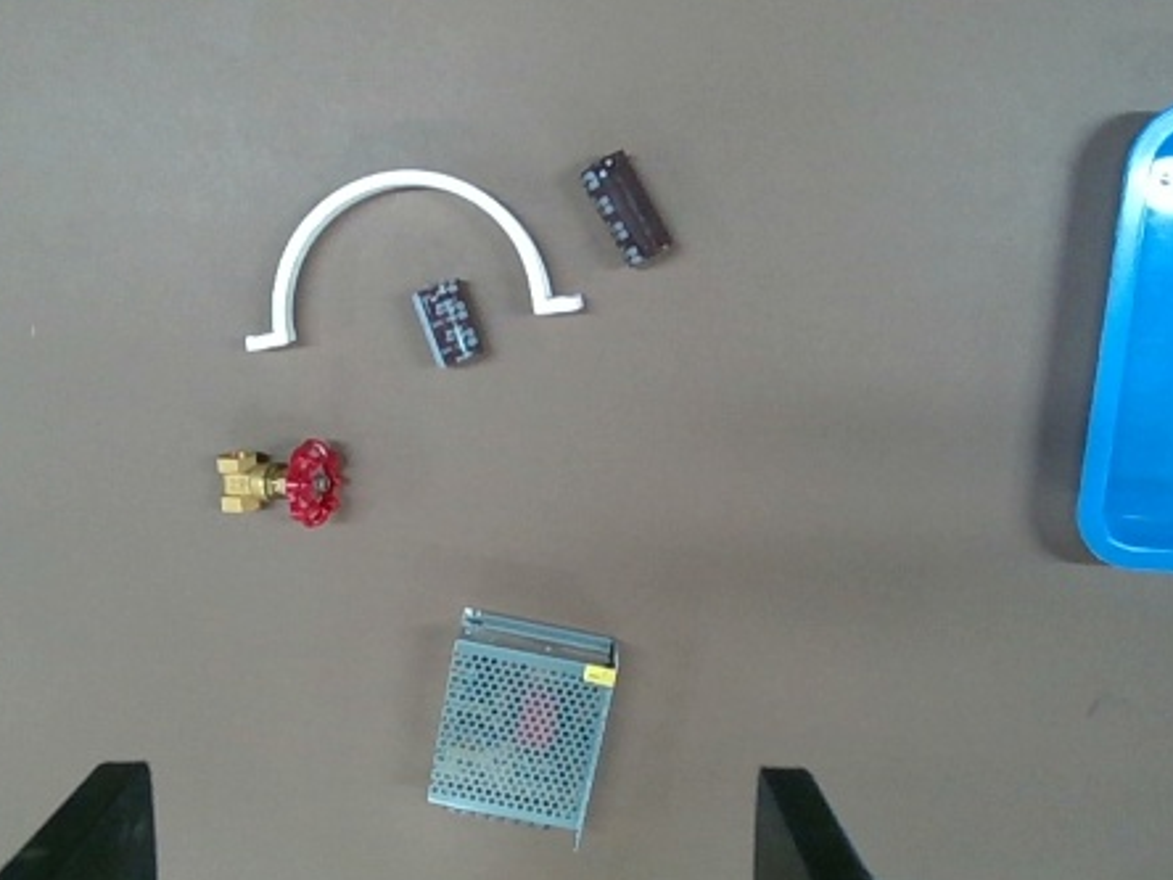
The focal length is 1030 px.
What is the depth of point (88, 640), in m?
0.668
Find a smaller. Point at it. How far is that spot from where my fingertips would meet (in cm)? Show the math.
Where the fingertips would meet: at (454, 823), depth ≈ 16.4 cm
Smaller: at (442, 305), depth ≈ 59.4 cm
Forward = object depth − fingertip depth = 59.4 − 16.4 = 43.0 cm
Right of the fingertips ≈ -3.4 cm
Down from the fingertips ≈ -13.8 cm
Distance = √(forward² + right² + down²) = √(43.0² + (-3.4)² + (-13.8)²) = 45.3 cm
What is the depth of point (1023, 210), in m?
0.590
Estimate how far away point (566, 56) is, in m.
0.590
